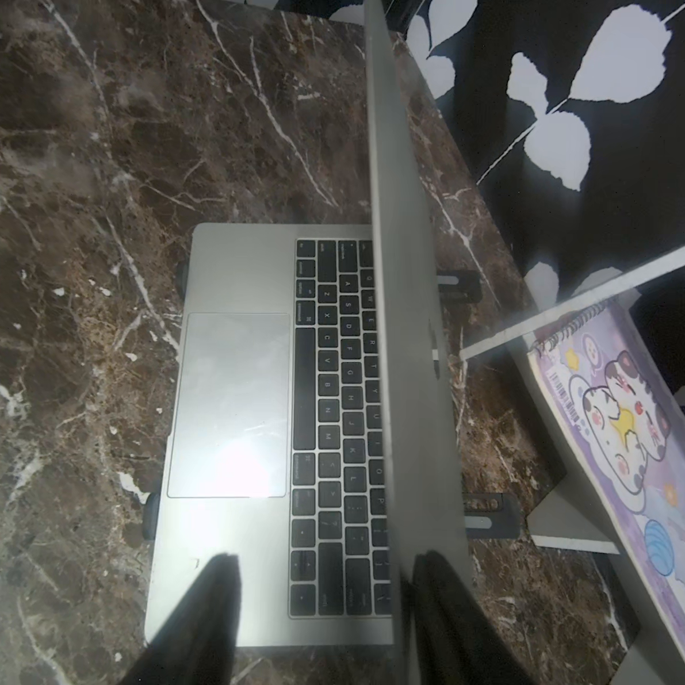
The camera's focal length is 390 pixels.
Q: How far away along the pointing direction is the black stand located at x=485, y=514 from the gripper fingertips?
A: Still 12.9 cm.
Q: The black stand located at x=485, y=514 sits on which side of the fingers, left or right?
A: Right, that's it.
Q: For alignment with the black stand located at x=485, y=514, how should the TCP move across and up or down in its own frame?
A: You'd move 11.1 cm to the right and 12.5 cm down.
